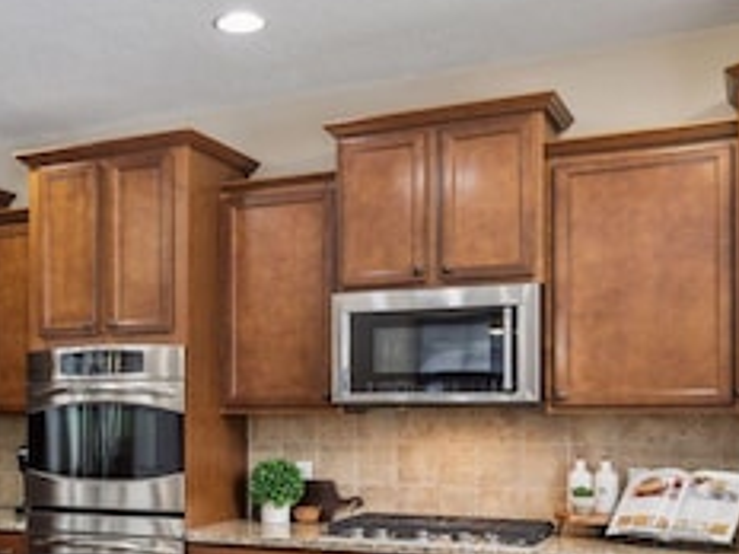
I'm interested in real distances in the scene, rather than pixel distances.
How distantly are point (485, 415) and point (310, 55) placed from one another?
1.55m

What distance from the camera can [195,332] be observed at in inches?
166

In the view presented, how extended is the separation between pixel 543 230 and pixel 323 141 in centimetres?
115

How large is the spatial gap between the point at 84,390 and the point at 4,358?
796 millimetres

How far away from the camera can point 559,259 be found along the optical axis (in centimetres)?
400

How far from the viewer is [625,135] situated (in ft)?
12.9

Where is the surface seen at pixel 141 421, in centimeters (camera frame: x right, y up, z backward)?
(-89, -56, -407)

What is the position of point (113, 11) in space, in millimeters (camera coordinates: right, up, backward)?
(-871, 887, -3640)

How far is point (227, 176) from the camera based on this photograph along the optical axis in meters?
4.57

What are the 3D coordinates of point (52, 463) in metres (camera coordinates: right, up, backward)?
(-1.29, -0.75, -4.17)

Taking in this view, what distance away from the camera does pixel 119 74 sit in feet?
14.1

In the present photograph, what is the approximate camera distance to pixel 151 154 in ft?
14.0

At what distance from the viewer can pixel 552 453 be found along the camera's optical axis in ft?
13.9

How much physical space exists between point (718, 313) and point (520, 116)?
0.95m

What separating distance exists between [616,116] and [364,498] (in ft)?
5.71

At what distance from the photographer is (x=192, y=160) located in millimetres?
4272

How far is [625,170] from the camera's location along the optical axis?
397cm

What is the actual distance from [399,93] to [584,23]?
830mm
